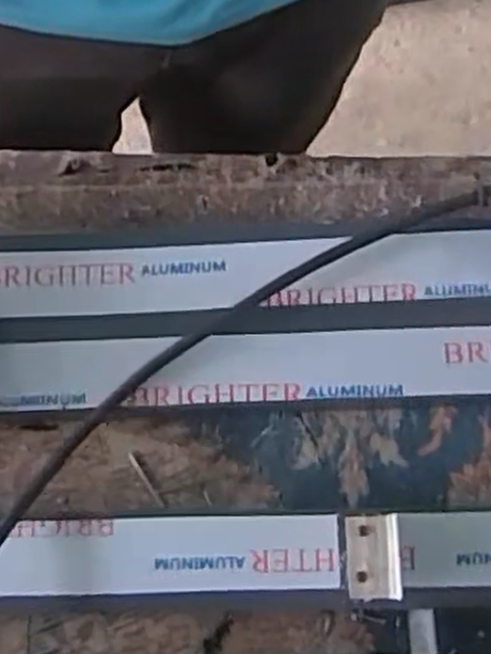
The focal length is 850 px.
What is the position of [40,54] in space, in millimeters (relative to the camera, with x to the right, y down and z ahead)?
(-122, -161, 506)

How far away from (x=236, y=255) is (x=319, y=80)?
8.61 inches

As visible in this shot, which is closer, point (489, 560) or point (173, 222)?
point (489, 560)

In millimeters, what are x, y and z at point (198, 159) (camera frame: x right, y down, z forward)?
(-29, -98, 506)

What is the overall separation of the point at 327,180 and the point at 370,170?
0.027 meters

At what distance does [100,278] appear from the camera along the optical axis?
1.501 feet

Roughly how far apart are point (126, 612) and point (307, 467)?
125 millimetres

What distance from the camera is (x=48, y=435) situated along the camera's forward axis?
46.6 cm

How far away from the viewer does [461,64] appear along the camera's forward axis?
1.457 meters

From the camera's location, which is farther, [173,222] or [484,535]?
[173,222]

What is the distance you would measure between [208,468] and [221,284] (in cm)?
10.1

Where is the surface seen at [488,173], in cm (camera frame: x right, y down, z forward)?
(14.1, -8.9, 51.7)

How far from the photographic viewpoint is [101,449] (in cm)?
46.1

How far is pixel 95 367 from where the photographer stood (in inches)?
17.50

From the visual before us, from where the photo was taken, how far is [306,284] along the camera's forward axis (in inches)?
18.25

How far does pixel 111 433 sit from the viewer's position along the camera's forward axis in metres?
0.462

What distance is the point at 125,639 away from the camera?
0.436 meters

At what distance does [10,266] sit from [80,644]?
0.680 feet

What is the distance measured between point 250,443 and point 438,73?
114.2 centimetres

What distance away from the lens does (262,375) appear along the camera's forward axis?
451mm
